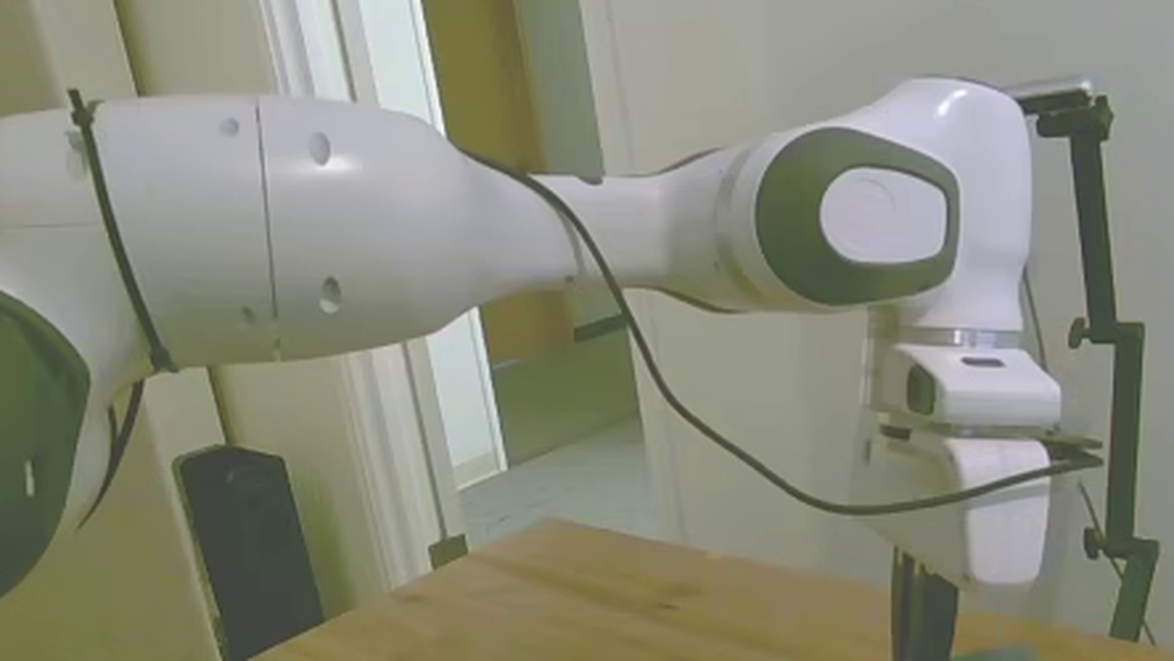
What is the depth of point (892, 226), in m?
0.497
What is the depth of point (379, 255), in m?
0.408
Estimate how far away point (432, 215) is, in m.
0.421
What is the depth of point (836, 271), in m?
0.493
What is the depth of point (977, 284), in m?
0.538
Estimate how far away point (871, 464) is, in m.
0.641
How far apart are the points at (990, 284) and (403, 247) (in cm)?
29.6
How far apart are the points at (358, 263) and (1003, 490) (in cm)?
30.2
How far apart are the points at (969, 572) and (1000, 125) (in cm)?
22.7
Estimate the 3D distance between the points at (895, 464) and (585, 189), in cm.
23.4
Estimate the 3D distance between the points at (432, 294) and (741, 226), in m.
0.156
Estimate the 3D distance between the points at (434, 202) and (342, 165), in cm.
3.9
